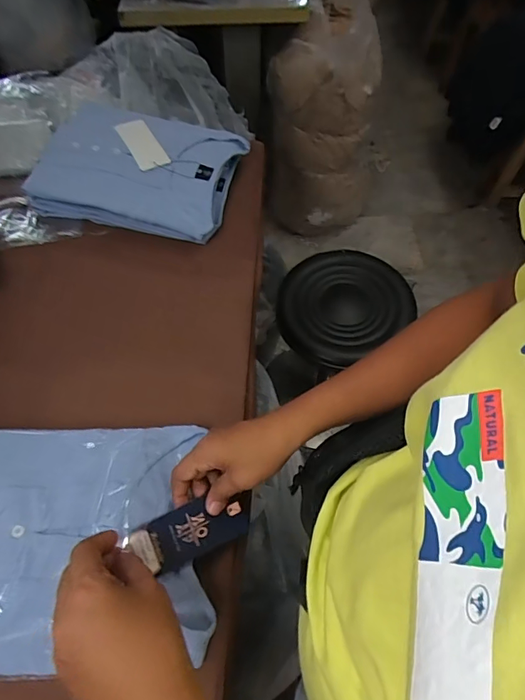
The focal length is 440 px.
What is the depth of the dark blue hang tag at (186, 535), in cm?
39.9
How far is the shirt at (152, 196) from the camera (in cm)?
66.7
